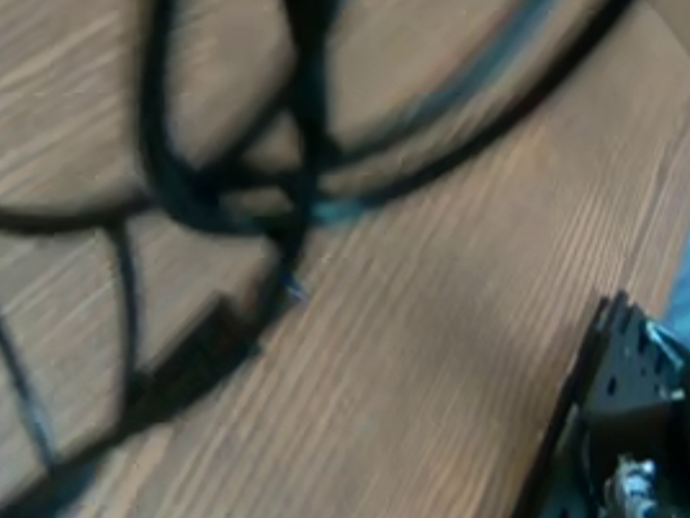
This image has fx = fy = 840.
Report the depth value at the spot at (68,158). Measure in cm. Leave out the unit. 40.0
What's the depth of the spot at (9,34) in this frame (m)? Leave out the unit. 0.401
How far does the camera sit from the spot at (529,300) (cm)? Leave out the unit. 59.9
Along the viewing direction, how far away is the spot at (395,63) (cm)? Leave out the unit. 60.0
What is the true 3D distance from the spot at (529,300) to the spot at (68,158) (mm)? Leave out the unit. 337
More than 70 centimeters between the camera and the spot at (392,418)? no
